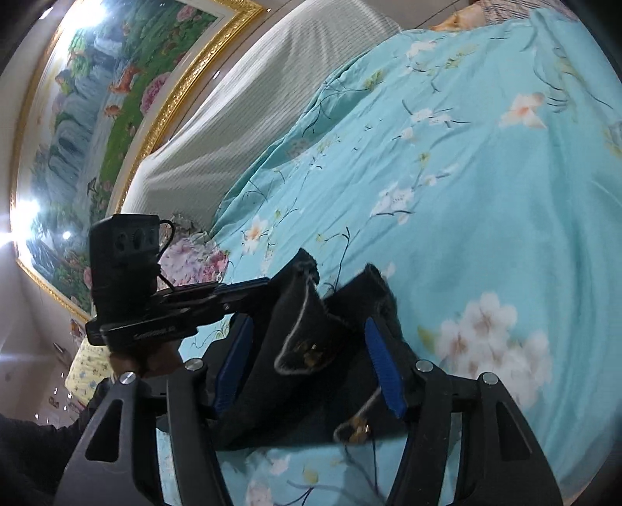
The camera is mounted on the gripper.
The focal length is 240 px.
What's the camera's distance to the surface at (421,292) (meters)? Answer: About 0.124 m.
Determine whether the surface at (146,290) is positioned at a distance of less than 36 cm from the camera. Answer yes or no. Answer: yes
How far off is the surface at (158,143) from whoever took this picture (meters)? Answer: 0.677 m, roughly.
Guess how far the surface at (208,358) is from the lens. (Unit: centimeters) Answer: Somewhere near 8.1 cm.
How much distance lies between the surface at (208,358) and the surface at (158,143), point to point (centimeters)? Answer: The distance is about 90.8 cm.
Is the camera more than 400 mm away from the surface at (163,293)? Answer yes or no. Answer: no
